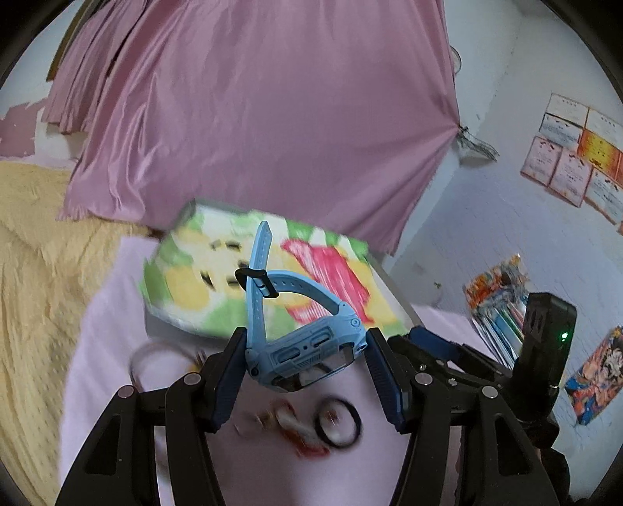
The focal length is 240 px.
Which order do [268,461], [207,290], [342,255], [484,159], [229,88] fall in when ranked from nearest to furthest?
[268,461] < [207,290] < [342,255] < [229,88] < [484,159]

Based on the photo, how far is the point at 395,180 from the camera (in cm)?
106.6

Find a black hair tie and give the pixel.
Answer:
(339, 422)

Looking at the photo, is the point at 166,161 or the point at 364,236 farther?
the point at 364,236

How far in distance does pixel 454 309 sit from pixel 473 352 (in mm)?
1109

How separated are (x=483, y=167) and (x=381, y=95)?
76.5cm

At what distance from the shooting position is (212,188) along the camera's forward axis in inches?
33.07

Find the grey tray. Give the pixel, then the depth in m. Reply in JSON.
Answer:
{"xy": [188, 326], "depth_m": 0.163}

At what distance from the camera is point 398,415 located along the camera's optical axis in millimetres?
64

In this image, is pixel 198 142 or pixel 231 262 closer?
pixel 231 262

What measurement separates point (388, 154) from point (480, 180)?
2.057 feet

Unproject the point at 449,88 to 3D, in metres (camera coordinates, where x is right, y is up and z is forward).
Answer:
(0.713, 0.921, 0.775)

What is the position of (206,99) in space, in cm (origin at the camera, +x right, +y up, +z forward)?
(-36.9, 62.7, 65.0)

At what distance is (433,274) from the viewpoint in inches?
50.78

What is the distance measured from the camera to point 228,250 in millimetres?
318

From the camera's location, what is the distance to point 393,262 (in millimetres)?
1590

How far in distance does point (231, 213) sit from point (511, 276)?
1.173m

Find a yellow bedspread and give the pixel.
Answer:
(35,280)

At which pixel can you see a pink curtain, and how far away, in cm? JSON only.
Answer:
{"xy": [273, 117], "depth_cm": 78.6}

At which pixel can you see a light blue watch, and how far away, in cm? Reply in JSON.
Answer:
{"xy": [300, 343], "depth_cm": 9.0}

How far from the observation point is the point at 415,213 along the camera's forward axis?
4.455 feet

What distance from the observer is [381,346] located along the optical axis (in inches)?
3.78
